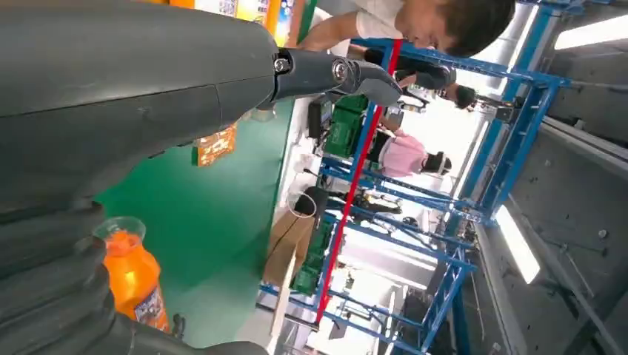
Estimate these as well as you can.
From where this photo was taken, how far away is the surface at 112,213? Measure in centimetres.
The distance from the camera to the surface at 112,213 is 42.0 cm.

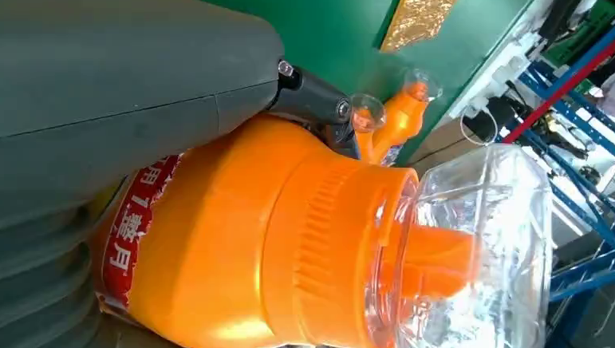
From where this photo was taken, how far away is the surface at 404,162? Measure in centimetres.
The distance from the camera to the surface at 404,162 is 92.2 cm.

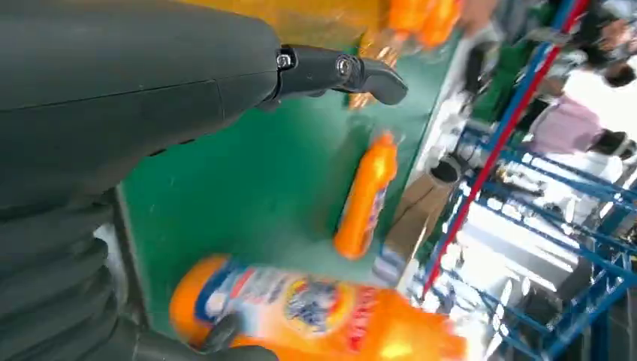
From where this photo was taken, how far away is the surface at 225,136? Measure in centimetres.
The distance from the camera to the surface at 225,136 is 33.3 cm.

